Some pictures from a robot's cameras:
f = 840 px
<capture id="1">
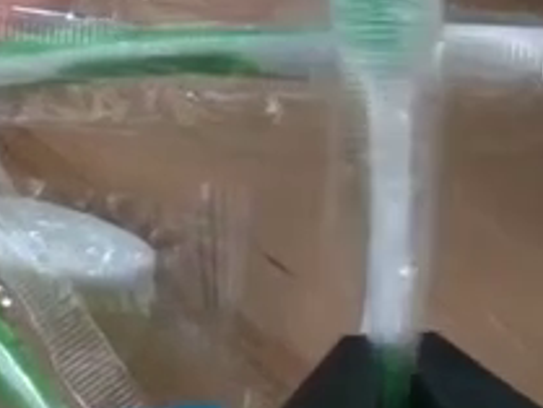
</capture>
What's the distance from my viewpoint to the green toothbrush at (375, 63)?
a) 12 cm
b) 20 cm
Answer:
a) 12 cm
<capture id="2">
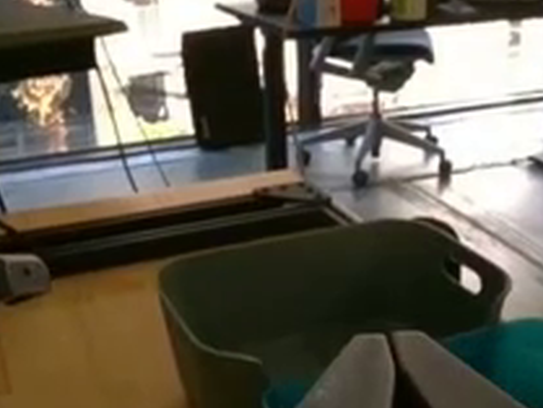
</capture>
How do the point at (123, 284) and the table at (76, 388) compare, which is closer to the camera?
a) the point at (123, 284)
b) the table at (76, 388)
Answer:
b) the table at (76, 388)
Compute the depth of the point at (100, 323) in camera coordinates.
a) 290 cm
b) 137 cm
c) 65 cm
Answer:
c) 65 cm
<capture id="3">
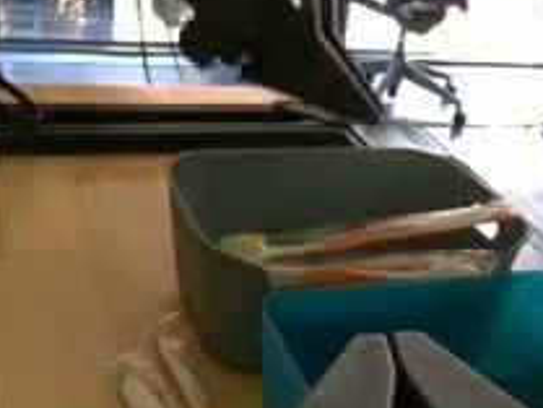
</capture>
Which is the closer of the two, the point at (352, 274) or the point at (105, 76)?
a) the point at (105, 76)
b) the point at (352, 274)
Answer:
b) the point at (352, 274)
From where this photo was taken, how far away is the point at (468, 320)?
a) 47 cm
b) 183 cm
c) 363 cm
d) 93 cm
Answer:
a) 47 cm
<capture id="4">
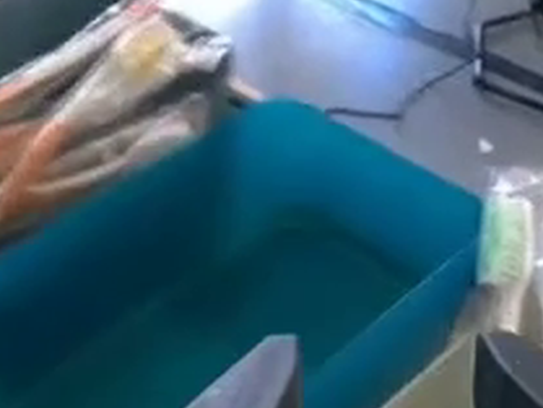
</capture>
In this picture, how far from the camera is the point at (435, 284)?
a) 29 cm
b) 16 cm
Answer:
a) 29 cm
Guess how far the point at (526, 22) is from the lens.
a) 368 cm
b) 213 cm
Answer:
b) 213 cm
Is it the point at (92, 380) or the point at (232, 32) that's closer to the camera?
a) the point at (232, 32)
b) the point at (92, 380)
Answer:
b) the point at (92, 380)
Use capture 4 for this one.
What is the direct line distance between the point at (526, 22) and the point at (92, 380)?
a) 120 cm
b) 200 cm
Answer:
b) 200 cm
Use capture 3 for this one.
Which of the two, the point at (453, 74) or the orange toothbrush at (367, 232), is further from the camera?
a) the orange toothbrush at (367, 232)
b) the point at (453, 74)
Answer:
b) the point at (453, 74)
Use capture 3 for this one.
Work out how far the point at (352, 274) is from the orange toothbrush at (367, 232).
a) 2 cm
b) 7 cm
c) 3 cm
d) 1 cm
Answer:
c) 3 cm
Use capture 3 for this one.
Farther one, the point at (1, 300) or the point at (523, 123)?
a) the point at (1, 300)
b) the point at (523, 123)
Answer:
b) the point at (523, 123)
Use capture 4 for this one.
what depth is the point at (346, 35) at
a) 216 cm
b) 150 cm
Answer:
a) 216 cm
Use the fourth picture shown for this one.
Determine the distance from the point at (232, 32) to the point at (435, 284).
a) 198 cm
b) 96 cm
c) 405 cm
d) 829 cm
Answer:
a) 198 cm
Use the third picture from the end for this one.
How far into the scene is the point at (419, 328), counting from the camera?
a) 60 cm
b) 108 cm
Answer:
a) 60 cm
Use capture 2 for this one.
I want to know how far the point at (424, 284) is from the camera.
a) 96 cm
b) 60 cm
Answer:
b) 60 cm
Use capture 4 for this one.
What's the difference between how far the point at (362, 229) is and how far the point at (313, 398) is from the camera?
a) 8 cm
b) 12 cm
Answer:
b) 12 cm
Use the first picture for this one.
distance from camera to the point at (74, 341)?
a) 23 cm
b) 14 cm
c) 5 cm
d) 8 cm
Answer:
b) 14 cm
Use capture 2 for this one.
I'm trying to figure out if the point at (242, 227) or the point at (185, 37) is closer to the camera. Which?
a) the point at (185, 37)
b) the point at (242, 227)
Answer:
b) the point at (242, 227)
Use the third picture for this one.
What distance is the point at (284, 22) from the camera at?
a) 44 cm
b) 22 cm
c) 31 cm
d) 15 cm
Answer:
a) 44 cm
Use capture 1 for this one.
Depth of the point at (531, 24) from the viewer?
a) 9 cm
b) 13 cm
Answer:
b) 13 cm
